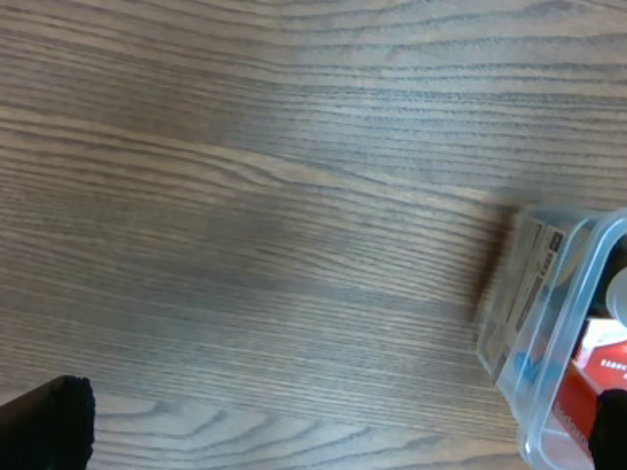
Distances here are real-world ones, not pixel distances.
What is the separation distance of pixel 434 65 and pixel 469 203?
0.085m

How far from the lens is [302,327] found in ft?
1.065

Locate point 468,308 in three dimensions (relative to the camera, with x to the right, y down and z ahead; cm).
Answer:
(9.8, 4.6, 32.9)

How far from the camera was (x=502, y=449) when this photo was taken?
0.352 m

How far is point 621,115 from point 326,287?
20.9cm

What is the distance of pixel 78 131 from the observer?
0.293 metres

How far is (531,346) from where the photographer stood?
248 millimetres

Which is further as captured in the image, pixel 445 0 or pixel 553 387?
pixel 445 0

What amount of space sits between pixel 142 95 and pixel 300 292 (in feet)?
0.471

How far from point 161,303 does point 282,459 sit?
12.9 cm

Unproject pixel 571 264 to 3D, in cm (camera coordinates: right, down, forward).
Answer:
(11.6, 1.3, 22.9)

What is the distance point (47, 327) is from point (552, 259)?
0.283 m

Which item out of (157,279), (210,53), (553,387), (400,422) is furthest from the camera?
(400,422)

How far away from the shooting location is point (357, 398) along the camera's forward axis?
33.7 cm

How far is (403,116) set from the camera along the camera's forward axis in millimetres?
301

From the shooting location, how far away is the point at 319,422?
33.9cm

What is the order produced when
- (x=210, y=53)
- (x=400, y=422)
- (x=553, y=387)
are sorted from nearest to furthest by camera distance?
(x=553, y=387) < (x=210, y=53) < (x=400, y=422)

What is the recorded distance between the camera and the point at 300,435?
340 millimetres

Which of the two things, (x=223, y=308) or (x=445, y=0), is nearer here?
(x=445, y=0)

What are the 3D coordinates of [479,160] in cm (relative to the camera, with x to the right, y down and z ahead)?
(10.0, -4.5, 30.9)

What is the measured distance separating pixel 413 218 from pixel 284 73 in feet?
0.371

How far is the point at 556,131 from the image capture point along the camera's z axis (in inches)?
12.12

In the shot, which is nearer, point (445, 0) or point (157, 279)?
point (445, 0)
